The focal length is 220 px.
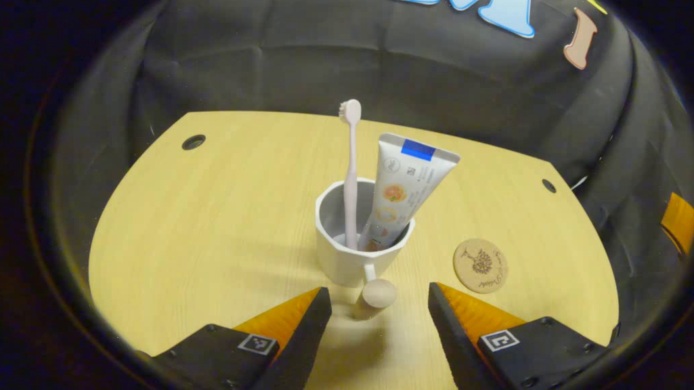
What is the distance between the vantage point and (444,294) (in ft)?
0.387

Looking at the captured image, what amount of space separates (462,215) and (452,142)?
0.278 metres

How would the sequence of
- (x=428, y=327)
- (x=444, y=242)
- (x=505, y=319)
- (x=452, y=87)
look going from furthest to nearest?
(x=452, y=87), (x=444, y=242), (x=428, y=327), (x=505, y=319)

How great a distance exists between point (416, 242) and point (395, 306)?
0.115m

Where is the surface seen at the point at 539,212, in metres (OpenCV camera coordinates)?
(0.449, 0.051, 0.358)

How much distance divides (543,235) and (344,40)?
0.707m

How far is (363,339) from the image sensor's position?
19.8 cm

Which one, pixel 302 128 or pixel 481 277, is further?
pixel 302 128

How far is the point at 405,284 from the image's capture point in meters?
0.253

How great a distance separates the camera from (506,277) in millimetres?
252

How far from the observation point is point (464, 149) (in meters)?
0.495

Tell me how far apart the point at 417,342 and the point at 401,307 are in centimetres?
5.9

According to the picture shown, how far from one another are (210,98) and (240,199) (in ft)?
1.851

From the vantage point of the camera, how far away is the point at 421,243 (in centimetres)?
30.1

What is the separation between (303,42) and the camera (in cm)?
43.4

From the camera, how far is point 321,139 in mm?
474

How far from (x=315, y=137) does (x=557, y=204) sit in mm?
676

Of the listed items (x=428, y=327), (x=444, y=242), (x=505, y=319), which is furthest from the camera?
(x=444, y=242)

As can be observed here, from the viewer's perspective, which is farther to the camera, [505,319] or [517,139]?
[517,139]

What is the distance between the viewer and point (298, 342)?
81mm

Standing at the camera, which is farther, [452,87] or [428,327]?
[452,87]

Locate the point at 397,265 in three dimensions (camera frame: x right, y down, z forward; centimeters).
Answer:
(6.7, 10.9, 27.4)

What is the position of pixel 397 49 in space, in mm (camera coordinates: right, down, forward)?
(114, -413, 417)
